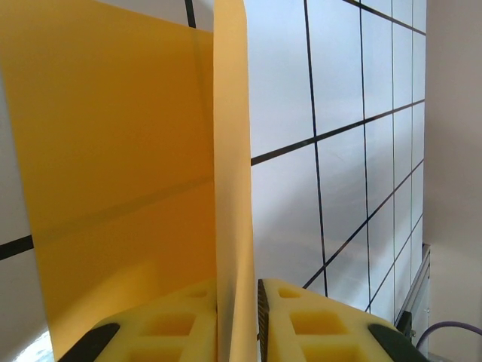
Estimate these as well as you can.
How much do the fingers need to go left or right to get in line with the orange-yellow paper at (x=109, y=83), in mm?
left: 45
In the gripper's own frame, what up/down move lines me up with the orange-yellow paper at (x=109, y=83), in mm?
up: 58
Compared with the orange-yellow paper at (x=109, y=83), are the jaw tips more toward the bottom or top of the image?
bottom
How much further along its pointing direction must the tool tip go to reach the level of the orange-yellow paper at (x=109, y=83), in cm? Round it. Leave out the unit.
3
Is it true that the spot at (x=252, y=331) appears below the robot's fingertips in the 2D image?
yes
